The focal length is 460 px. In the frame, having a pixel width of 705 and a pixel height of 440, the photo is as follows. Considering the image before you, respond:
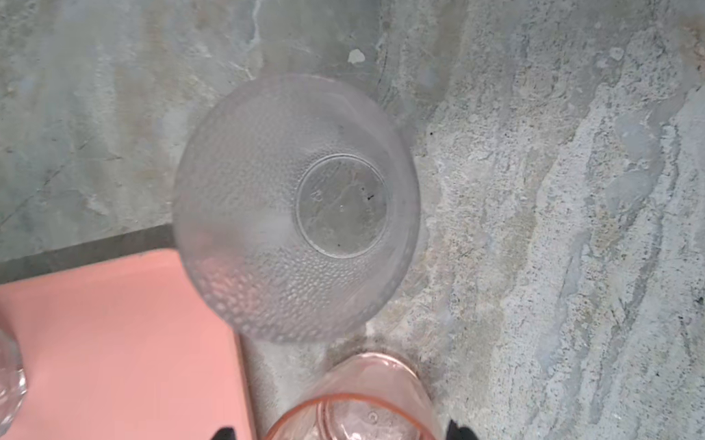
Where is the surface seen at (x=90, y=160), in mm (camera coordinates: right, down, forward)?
(-150, -32, 257)

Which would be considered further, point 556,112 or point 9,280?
point 9,280

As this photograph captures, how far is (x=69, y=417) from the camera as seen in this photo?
256mm

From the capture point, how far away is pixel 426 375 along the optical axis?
237 millimetres

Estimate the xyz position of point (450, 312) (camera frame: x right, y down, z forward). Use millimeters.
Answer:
(48, 42, 236)

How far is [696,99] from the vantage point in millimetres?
223

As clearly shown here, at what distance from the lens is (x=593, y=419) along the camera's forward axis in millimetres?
229

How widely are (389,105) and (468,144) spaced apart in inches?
1.74

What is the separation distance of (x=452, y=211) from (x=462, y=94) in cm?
5.6

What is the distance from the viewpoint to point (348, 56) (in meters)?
0.241

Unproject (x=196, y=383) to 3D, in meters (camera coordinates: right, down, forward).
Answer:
(-0.083, 0.081, 0.247)

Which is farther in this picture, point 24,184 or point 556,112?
point 24,184

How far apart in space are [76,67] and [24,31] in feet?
0.135

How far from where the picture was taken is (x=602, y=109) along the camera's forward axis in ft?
0.747

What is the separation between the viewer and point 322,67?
0.797ft

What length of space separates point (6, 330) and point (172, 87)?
0.161 meters

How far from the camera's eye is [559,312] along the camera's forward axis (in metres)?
0.230

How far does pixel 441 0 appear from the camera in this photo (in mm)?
236

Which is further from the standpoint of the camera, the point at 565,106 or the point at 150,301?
the point at 150,301

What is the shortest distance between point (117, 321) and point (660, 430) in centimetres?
27.6

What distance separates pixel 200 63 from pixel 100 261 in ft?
0.386
